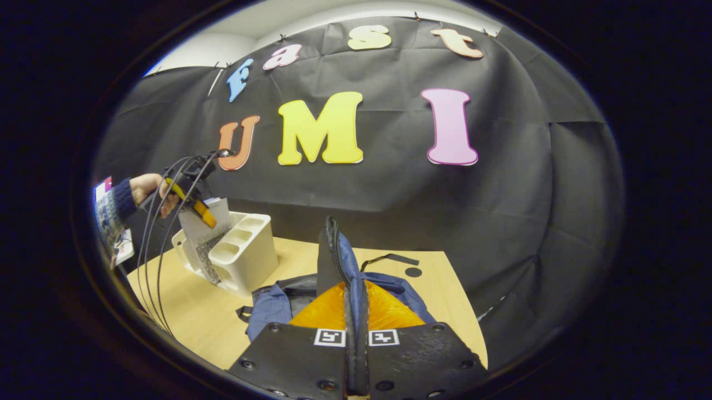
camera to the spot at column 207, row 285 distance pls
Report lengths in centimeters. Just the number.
40.3
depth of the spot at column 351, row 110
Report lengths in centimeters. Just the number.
53.7
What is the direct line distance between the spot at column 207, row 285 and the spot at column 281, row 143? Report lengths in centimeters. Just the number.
66.6
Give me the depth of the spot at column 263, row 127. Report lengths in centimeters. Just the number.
65.1
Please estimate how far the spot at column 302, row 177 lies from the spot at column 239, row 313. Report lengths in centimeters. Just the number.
56.0
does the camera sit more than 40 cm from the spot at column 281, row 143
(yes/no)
yes
